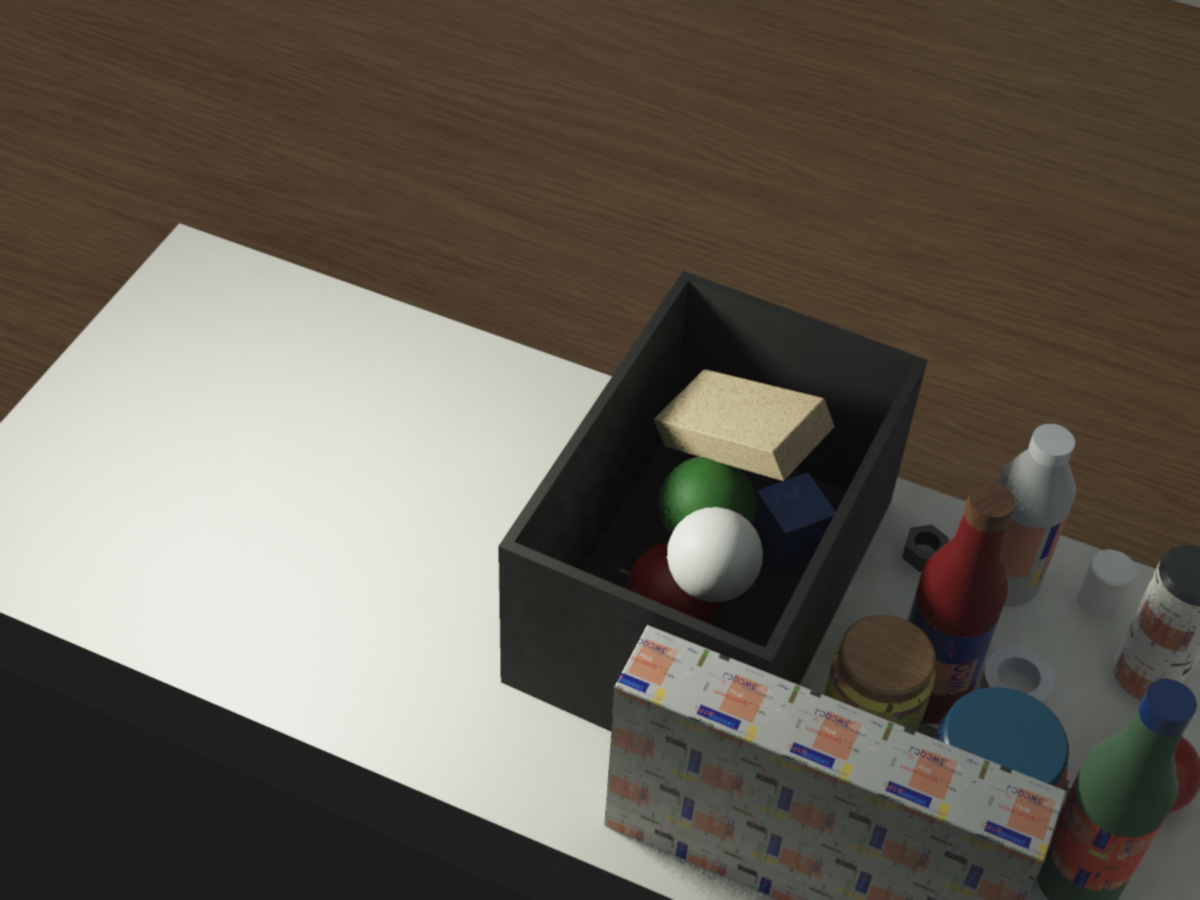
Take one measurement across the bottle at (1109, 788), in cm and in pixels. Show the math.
Physical span ≈ 5.9 cm
Endpoints: (1078, 772), (1165, 816)
Span in pixels = √((1165 - 1078)² + (816 - 772)²) = 97 px
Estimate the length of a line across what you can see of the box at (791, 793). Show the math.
Physical span ≈ 27.7 cm
Endpoints: (612, 722), (1030, 888)
Span in pixels = √((1030 - 612)² + (888 - 722)²) = 450 px
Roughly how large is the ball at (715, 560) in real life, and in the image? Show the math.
Physical span ≈ 6.5 cm
Endpoints: (715, 508), (715, 601)
Span in pixels = 601 - 508 = 93 px
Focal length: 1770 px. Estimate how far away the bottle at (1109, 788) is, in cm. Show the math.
Distance from the camera = focal length × physical span / span in pixels = 1770 × 5.9 / 97 = 107.7 cm
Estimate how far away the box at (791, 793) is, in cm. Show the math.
Distance from the camera = focal length × physical span / span in pixels = 1770 × 27.7 / 450 = 109.0 cm
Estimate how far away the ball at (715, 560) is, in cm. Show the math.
Distance from the camera = focal length × physical span / span in pixels = 1770 × 6.5 / 93 = 123.7 cm
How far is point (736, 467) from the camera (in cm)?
130.2
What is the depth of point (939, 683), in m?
1.27
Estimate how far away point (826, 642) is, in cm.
135.6
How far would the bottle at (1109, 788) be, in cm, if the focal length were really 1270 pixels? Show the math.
Distance from the camera = focal length × physical span / span in pixels = 1270 × 5.9 / 97 = 77.2 cm
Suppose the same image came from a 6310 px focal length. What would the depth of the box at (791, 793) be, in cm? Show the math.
Distance from the camera = focal length × physical span / span in pixels = 6310 × 27.7 / 450 = 388.4 cm
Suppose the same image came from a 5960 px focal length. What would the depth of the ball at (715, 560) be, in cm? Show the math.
Distance from the camera = focal length × physical span / span in pixels = 5960 × 6.5 / 93 = 416.6 cm
